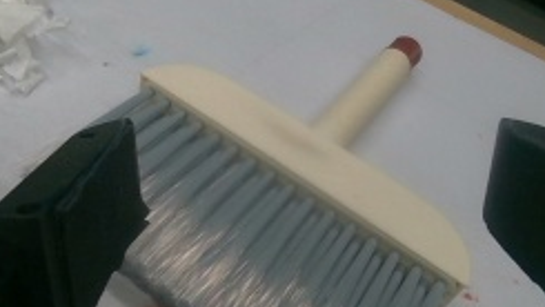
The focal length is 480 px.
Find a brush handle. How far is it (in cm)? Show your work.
Position in the image: (359, 103)
Edge pixels: (356, 78), (384, 104)
Apparent size = √((384 - 356)² + (104 - 78)²) = 38 px
Real size ≈ 2.2 cm
Depth = focal length × real size / apparent size = 480 × 2.2 / 38 = 27.8 cm
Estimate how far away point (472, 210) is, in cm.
24.4
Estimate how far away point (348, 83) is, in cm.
30.0
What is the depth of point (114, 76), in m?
0.243
